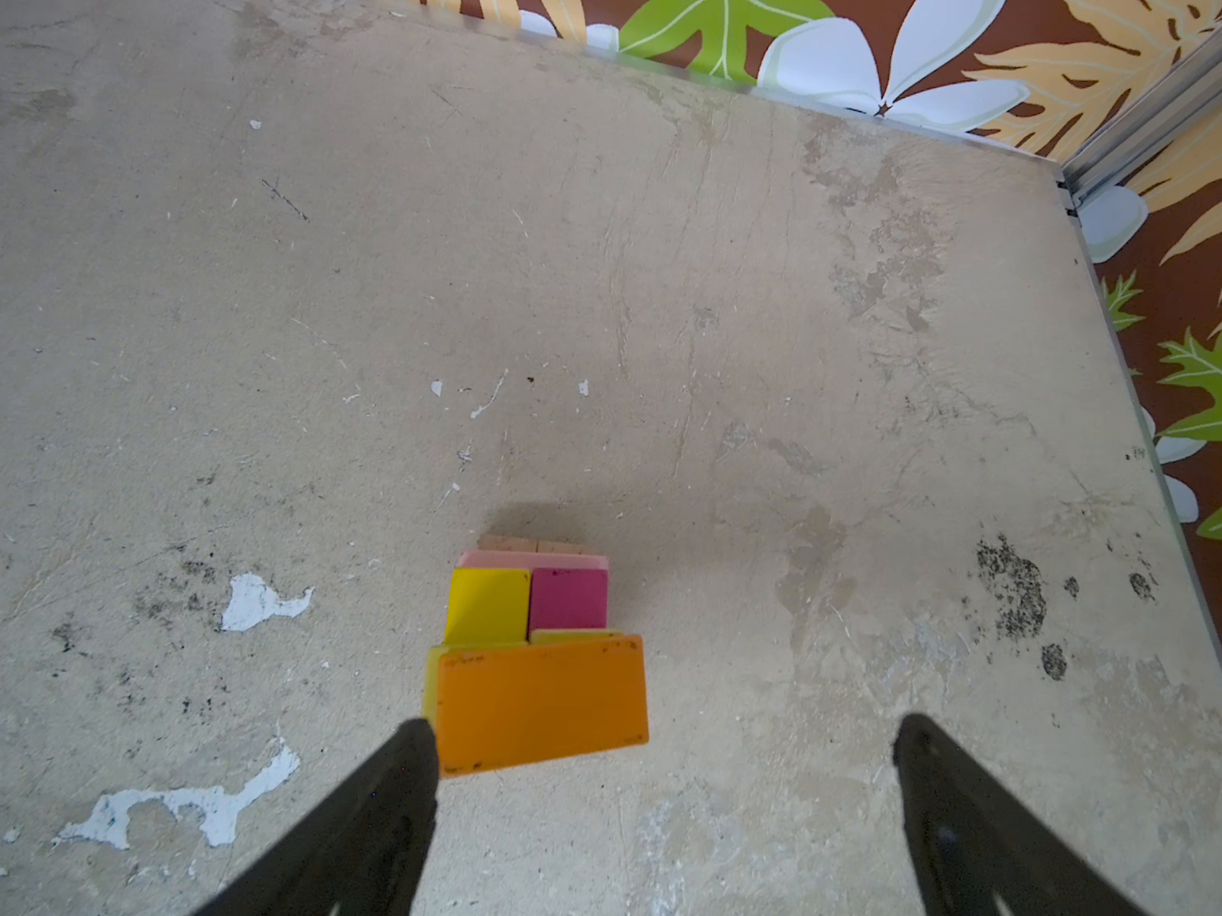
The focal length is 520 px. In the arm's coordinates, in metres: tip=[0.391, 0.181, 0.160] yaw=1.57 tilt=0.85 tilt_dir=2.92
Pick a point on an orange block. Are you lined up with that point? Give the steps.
Orange block: at (530, 703)
Spot straight below the gripper: (606, 716)
Gap right in the image ≈ -0.022 m
Gap up in the image ≈ 0.004 m
Image right, in the arm's axes = (cos(yaw), sin(yaw)) = (cos(1.57), sin(1.57)) = (0.001, 1.000)
Image up, in the arm's axes = (-sin(yaw), cos(yaw)) = (-1.000, 0.001)
Move = gap right · image right + gap up · image up = -0.022 · (0.001, 1.000) + 0.004 · (-1.000, 0.001) = (-0.004, -0.022) m
Target = tip + move = (0.391, 0.181) + (-0.004, -0.022) = (0.387, 0.159) m
Distance to move = √((-0.004)² + (-0.022)²) = 0.022 m
Lined up (within 0.02 m)? 0.022 ≥ 0.02, so no
